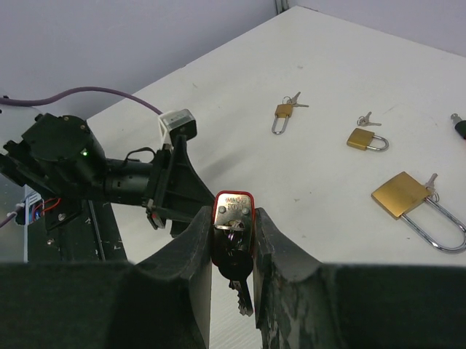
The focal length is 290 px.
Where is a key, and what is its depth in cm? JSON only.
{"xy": [245, 307], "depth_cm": 13.3}
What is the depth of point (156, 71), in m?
0.844
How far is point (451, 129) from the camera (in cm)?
43.4
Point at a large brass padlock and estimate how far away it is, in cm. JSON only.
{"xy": [402, 194], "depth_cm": 37.2}
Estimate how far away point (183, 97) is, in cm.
69.8
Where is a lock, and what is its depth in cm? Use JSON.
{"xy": [360, 139], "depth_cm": 45.4}
